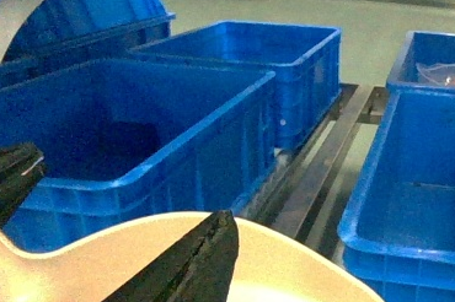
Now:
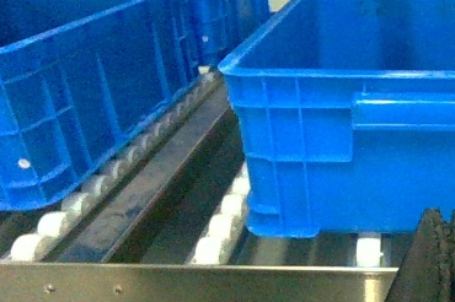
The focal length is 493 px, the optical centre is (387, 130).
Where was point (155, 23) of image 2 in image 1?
[245, 119]
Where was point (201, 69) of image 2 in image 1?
[275, 151]
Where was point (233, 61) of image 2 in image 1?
[352, 226]
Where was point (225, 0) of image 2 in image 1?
[305, 83]
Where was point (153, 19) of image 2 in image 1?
[244, 115]
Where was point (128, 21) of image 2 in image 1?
[225, 125]
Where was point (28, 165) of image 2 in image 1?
hidden
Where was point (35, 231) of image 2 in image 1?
out of view
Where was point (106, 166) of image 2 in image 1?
hidden
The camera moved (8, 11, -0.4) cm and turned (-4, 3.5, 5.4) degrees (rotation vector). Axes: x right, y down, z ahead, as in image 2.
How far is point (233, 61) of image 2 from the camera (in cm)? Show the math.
Same point in image 1: (352, 226)
Lens distortion: small
Corrected for the turn = (352, 226) rotated by (4, -3.5, -5.4) degrees = (330, 195)
Parallax in y = 195 - 61 = 134 px
Pixels from centre = 195 - 130 = 65 px
Depth = (focal length * move down - pixels from centre * move ahead) / parallax = (493 * 11 - 65 * (-0.4)) / 134 = (5423 - (-26)) / 134 = 5449 / 134 = 40.7 cm
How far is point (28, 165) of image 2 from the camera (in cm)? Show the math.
Same point in image 1: hidden, so can't triangulate
Depth by eye ~ 47.3 cm
